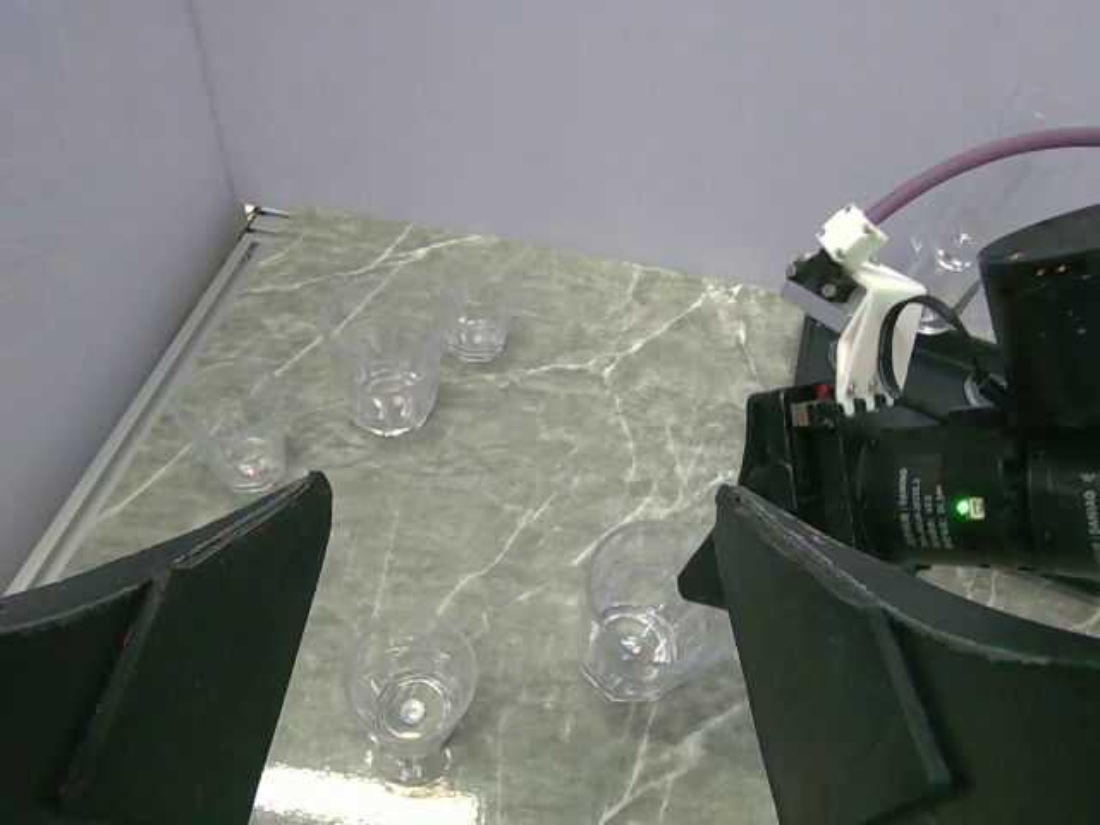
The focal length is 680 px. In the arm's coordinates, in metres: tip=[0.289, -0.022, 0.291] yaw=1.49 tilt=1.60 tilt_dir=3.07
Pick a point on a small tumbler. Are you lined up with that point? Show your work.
Small tumbler: pixel (227, 404)
Where the gripper would land if it went straight down: (461, 789)
Offset right in the picture ≈ -0.194 m
Offset up in the picture ≈ 0.239 m
Picture right, in the arm's axes = (cos(yaw), sin(yaw)) = (cos(1.49), sin(1.49)) = (0.081, 0.997)
Picture up, in the arm's axes = (-sin(yaw), cos(yaw)) = (-0.997, 0.081)
Move = offset right * picture right + offset up * picture up = -0.194 * (0.081, 0.997) + 0.239 * (-0.997, 0.081) = (-0.254, -0.174) m
New position = tip + move = (0.289, -0.022) + (-0.254, -0.174) = (0.035, -0.196) m
Distance to move = sqrt((-0.254)^2 + (-0.174)^2) = 0.308 m
Lined up (within 0.02 m)? 0.308 >= 0.02, so no
